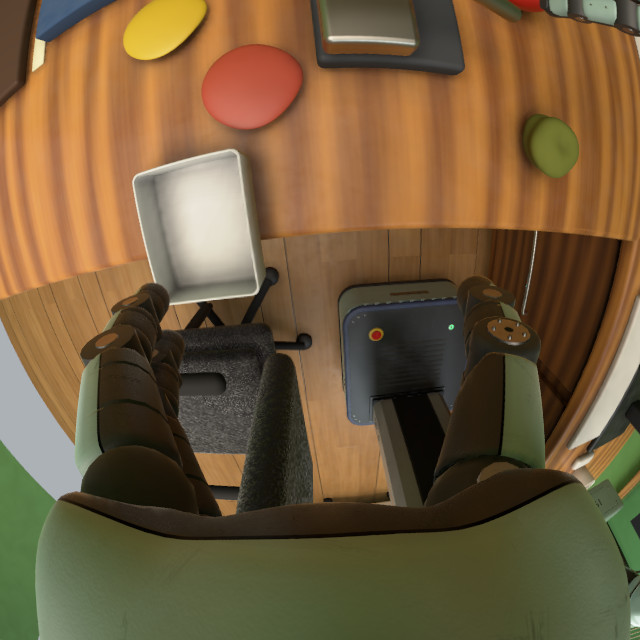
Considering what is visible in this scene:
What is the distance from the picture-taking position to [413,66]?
0.693ft

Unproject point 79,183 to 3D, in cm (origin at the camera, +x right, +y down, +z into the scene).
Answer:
(-31.9, -18.1, 26.4)

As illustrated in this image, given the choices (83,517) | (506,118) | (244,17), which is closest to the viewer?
(83,517)

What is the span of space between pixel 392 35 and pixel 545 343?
2.917ft

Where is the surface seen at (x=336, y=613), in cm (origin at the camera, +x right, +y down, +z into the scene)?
(0.1, 2.6, 1.6)

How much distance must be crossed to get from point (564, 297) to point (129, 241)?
3.175 ft

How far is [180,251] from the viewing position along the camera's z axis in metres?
0.317

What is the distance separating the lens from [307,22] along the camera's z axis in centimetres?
19.9

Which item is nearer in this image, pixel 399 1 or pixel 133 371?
pixel 133 371

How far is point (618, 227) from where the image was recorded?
29.9 cm

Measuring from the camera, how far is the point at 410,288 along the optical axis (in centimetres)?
100.0

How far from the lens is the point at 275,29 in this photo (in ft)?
0.663

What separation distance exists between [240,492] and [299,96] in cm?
49.0

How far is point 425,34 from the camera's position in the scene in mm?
184

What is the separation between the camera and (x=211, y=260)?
32.5cm

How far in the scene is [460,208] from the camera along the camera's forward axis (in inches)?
11.96

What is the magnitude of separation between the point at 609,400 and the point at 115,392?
3.065ft

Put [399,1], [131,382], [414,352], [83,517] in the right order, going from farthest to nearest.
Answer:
[414,352] → [399,1] → [131,382] → [83,517]

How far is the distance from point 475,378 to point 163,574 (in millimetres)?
85

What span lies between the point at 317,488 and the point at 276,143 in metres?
2.078

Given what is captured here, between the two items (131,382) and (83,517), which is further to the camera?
(131,382)

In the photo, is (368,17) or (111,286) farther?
(111,286)

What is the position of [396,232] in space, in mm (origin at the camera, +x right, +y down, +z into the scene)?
(288, -329, 1040)
